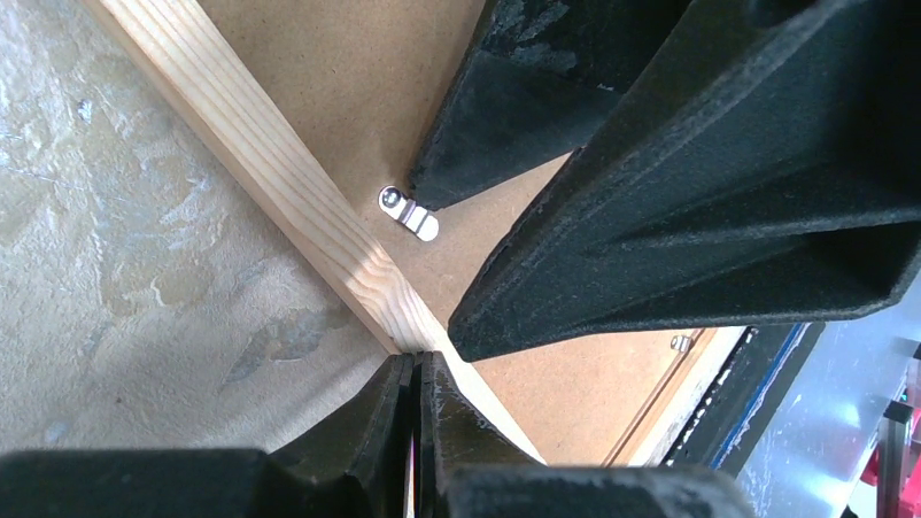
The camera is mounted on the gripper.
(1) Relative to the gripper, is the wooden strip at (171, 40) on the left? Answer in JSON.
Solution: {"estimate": true}
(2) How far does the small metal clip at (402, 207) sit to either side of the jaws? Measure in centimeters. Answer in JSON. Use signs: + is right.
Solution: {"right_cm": -0.4}
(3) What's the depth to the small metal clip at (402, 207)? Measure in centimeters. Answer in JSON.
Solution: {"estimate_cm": 14.4}
